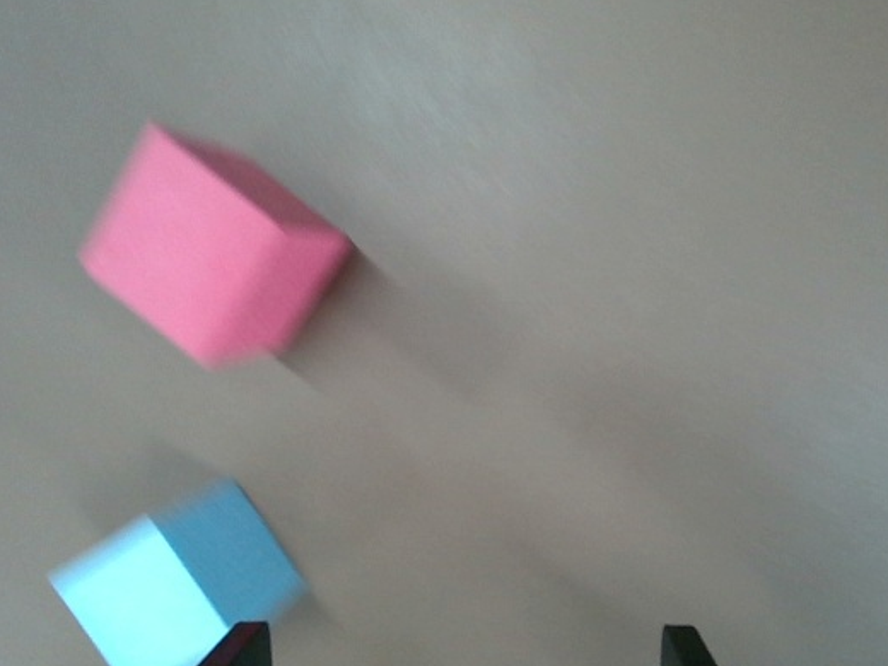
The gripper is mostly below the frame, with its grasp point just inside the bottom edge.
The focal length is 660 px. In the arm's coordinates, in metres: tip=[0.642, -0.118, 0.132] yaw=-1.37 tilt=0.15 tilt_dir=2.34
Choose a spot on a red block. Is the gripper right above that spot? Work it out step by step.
Red block: pixel (210, 241)
Where the gripper would land: (524, 498)
Gap right in the picture ≈ -0.103 m
Gap up in the picture ≈ 0.112 m
Picture right, in the arm's axes = (cos(yaw), sin(yaw)) = (cos(-1.37), sin(-1.37)) = (0.199, -0.980)
Picture up, in the arm's axes = (-sin(yaw), cos(yaw)) = (0.980, 0.199)
Move = gap right × picture right + gap up × picture up = -0.103 × (0.199, -0.980) + 0.112 × (0.980, 0.199) = (0.089, 0.123) m
Target = tip + move = (0.642, -0.118) + (0.089, 0.123) = (0.731, 0.005) m
Distance to move = √(0.089² + 0.123²) = 0.152 m
Lined up (within 0.02 m)? 0.152 ≥ 0.02, so no
